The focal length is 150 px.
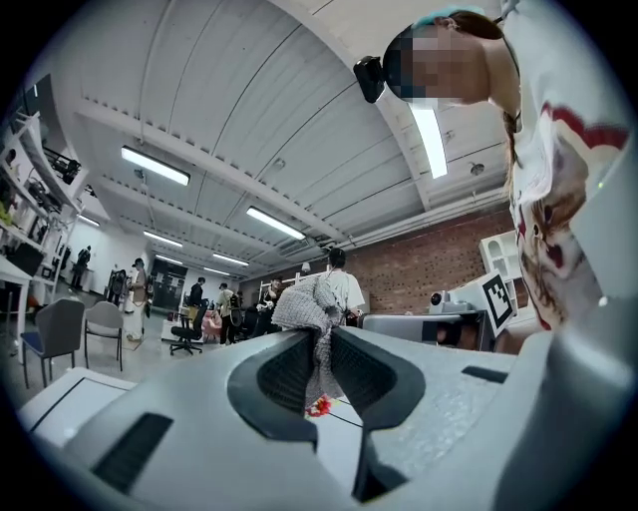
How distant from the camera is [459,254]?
2.016m

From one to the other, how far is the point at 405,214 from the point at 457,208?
3.324 feet

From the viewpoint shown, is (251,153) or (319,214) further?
(319,214)

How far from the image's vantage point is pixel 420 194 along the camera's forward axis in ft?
6.638

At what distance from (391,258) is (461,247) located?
51.57 inches

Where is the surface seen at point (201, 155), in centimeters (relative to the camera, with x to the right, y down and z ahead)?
(-164.7, -134.8, 153.8)

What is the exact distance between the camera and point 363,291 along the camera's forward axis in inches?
106.68

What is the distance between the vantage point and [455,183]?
1876 millimetres

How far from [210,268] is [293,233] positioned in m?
4.259

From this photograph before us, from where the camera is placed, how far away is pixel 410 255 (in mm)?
2619

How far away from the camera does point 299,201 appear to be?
8.723 feet

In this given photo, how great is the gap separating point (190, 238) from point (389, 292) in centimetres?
583.5

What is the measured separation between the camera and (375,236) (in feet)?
9.662

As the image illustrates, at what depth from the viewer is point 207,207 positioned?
8.964 ft

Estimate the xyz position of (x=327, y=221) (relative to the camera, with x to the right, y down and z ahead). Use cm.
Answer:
(14.2, -68.3, 321.4)

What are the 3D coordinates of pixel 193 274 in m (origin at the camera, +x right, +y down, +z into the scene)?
(-4.770, 0.846, 4.637)

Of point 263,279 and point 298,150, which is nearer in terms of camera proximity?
point 298,150

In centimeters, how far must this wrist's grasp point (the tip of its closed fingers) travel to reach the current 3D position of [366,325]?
5.5

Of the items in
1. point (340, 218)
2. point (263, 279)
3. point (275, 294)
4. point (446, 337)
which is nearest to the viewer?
point (446, 337)

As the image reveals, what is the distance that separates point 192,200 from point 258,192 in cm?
172.3

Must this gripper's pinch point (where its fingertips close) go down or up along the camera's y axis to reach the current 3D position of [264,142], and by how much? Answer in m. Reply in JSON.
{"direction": "up", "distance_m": 1.458}

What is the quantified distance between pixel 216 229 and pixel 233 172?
6.711ft

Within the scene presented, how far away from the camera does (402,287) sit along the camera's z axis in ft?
8.407

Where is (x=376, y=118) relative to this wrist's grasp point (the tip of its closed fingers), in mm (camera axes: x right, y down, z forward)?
(607, -1546, 1174)

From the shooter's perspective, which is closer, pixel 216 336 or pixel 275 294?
pixel 275 294

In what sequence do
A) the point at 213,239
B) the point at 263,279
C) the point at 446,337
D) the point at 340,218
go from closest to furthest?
the point at 446,337 → the point at 340,218 → the point at 213,239 → the point at 263,279

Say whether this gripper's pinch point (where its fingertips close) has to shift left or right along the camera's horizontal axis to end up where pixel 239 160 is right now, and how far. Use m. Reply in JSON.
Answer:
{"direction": "left", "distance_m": 1.173}
